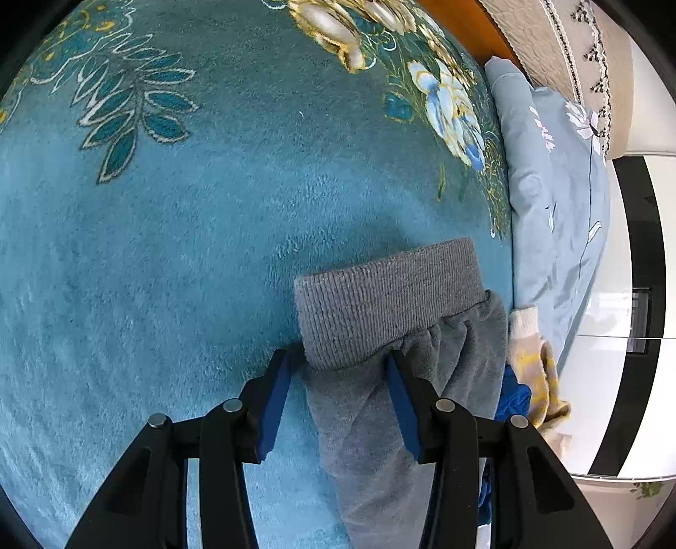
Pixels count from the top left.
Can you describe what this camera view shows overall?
A black two-fingered gripper reaches over a plush blue-teal surface with flower and leaf patterns, where a piece of grey fabric with a ribbed band is lying. Other folded or bunched fabrics lie along the right side, in front of glossy white panels with a dark band.
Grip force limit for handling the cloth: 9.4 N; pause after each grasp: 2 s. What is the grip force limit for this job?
9.4 N
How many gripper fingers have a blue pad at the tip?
Two
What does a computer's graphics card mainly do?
It processes and produces the images that are shown on the screen.
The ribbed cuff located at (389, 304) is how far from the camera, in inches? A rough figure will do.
5 in.
